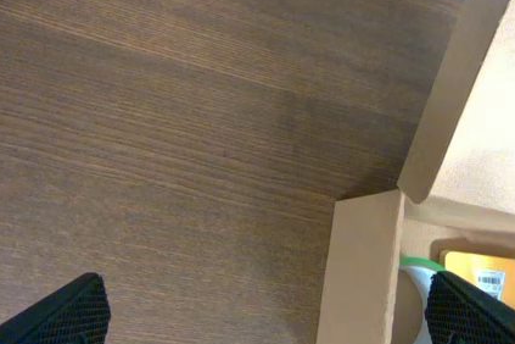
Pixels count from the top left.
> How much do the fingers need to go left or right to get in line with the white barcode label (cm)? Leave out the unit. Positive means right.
+18.2
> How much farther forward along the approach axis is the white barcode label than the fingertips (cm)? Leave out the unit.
17.9
